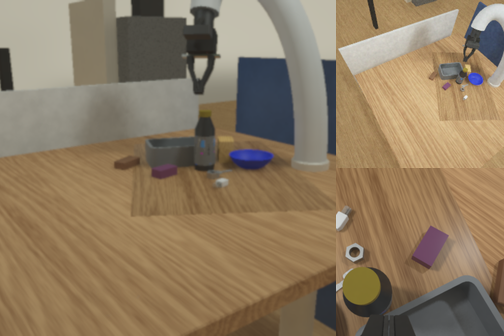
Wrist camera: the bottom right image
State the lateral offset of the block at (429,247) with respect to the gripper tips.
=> 59 mm right
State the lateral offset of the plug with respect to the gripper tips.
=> 78 mm left
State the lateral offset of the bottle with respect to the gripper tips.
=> 18 mm left
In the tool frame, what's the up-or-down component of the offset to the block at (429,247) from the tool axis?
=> 36 mm up
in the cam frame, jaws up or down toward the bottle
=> Up
